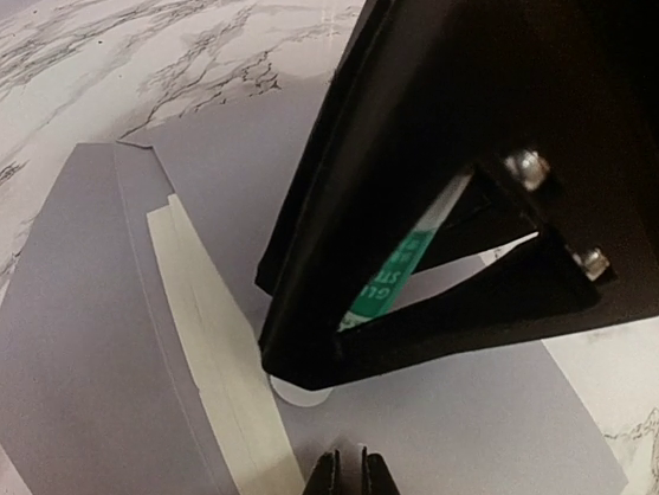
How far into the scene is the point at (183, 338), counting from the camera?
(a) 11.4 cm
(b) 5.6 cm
a
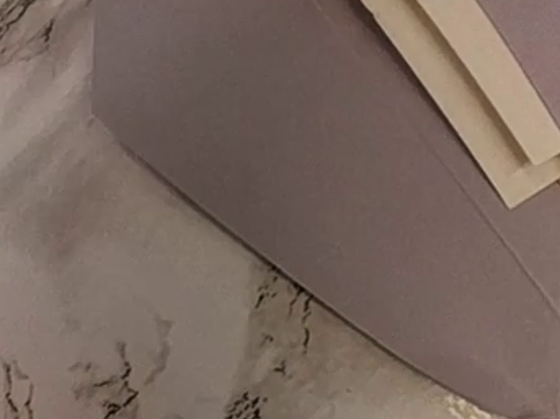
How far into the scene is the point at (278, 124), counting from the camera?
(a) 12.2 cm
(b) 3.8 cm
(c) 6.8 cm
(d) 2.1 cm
a
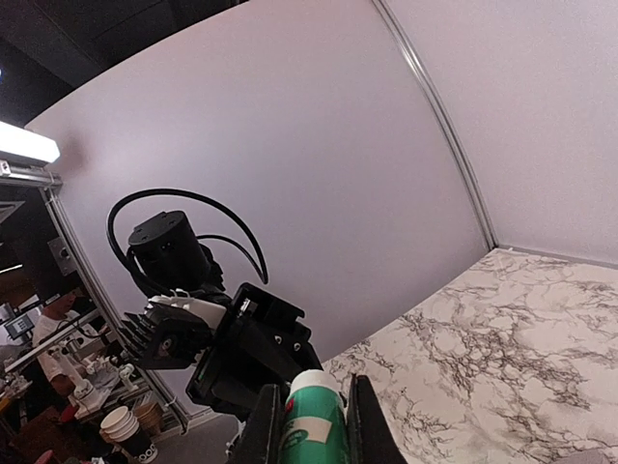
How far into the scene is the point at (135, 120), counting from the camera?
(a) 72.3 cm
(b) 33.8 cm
a
